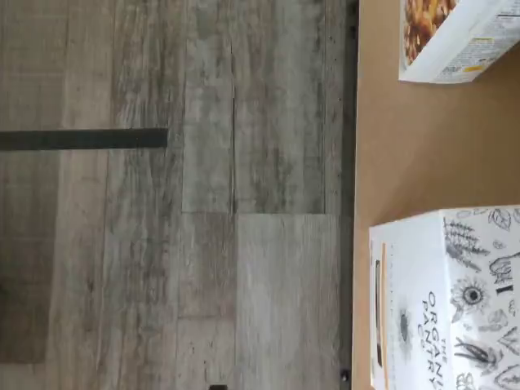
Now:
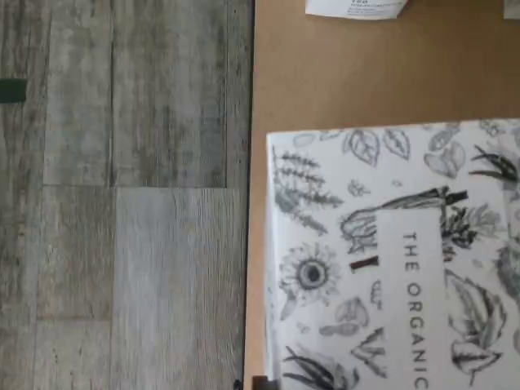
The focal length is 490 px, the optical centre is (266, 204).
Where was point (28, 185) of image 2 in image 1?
[170, 212]
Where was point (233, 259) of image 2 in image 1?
[331, 272]
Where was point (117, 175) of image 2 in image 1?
[238, 204]
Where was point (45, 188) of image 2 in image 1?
[183, 214]
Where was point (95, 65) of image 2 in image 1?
[220, 116]
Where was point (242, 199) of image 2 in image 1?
[338, 223]
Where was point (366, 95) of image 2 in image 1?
[448, 143]
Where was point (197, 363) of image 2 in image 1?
[304, 356]
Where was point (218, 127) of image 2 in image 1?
[318, 164]
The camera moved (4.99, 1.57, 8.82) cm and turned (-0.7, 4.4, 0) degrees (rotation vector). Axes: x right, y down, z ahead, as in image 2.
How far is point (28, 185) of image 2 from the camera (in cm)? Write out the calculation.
Same point in image 1: (170, 212)
Lens distortion: small
With the camera's turn undone = (170, 212) rotated by (0.7, -4.4, 0) degrees = (130, 206)
Disparity in x = 130 - 28 = 102 px
Pixels from centre = 130 - 266 = -136 px
Depth = (focal length × move right - pixels from centre × move ahead) / disparity = (490 × 4.99 - (-136) × 8.82) / 102 = (2445.1 - (-1199.52)) / 102 = 3644.62 / 102 = 35.7 cm
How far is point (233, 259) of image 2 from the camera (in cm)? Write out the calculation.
Same point in image 1: (331, 272)
Lens distortion: small
With the camera's turn undone = (331, 272) rotated by (0.7, -4.4, 0) degrees = (293, 265)
Disparity in x = 293 - 233 = 60 px
Pixels from centre = 293 - 266 = 27 px
Depth = (focal length × move right - pixels from centre × move ahead) / disparity = (490 × 4.99 - 27 × 8.82) / 60 = (2445.1 - 238.14) / 60 = 2206.96 / 60 = 36.8 cm
